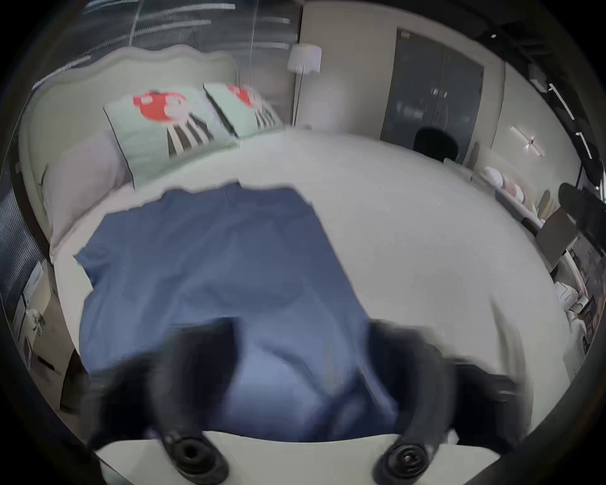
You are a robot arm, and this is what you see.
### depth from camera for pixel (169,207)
approx. 26.4 cm

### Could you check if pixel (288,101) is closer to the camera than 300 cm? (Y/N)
Y

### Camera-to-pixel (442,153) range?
approx. 132.8 cm

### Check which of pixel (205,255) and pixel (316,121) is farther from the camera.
pixel (316,121)

